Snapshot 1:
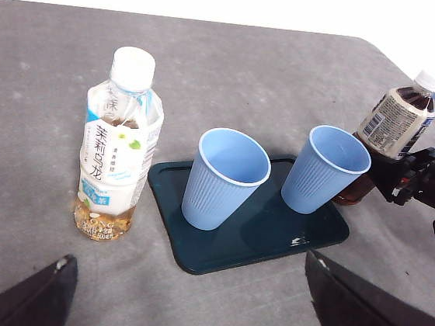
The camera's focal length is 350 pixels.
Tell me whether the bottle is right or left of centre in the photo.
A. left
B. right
A
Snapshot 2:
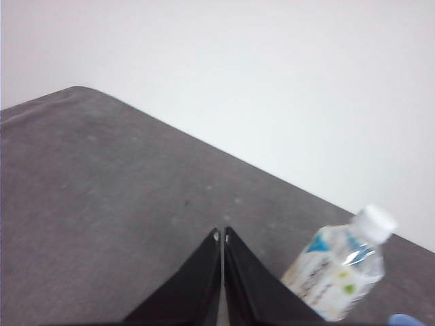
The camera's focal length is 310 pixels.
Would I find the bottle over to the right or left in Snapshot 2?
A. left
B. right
B
